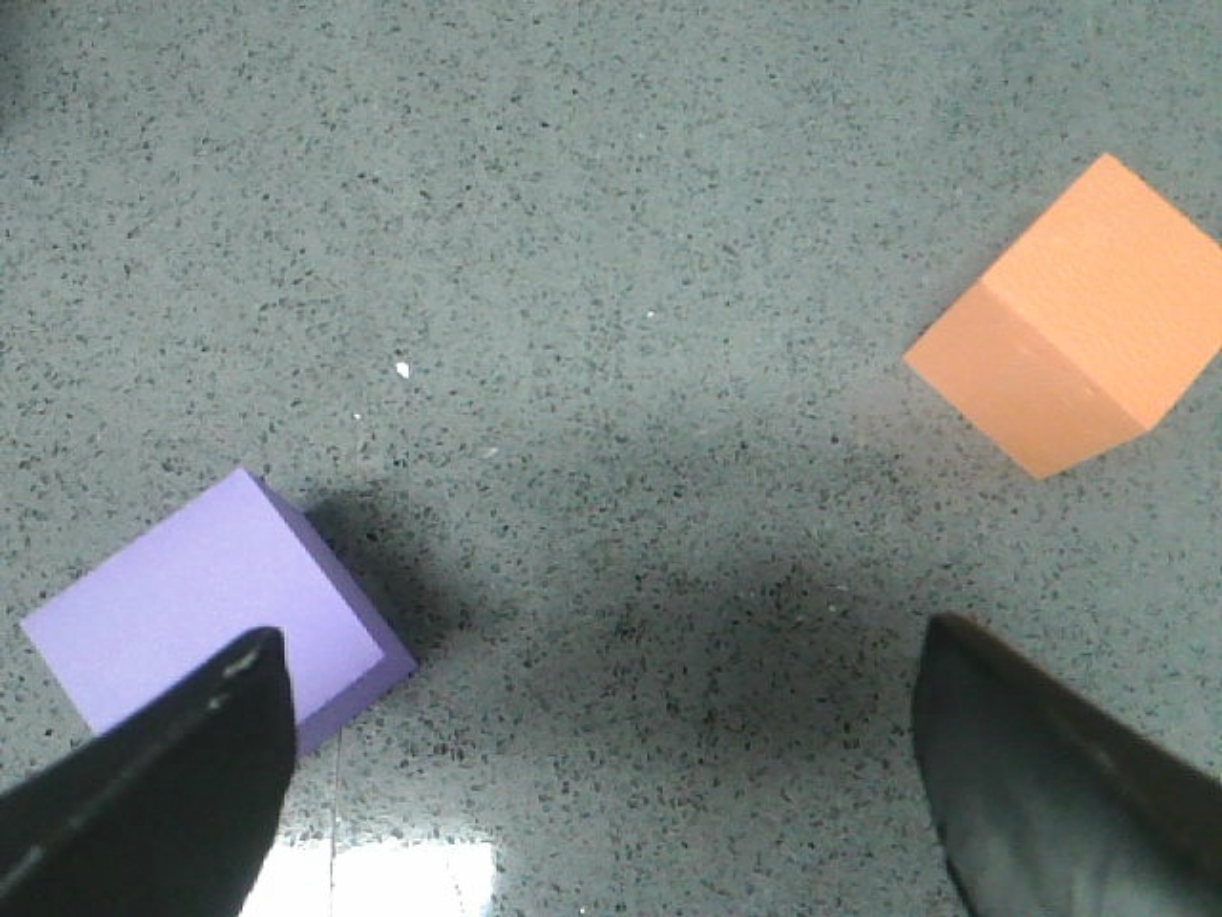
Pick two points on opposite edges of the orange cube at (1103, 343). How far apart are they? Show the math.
Physical span ≈ 6.0 cm
Endpoints: (1009, 249), (1169, 410)
Apparent span = √((1169 - 1009)² + (410 - 249)²) = 227 px
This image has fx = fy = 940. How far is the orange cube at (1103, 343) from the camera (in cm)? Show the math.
Depth = focal length · physical span / apparent span = 940 · 6.0 / 227 = 24.8 cm
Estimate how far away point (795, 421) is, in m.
0.311
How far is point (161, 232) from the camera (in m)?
0.313
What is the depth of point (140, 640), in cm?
22.2
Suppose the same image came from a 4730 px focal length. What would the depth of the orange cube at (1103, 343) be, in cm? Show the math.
Depth = focal length · physical span / apparent span = 4730 · 6.0 / 227 = 125.0 cm
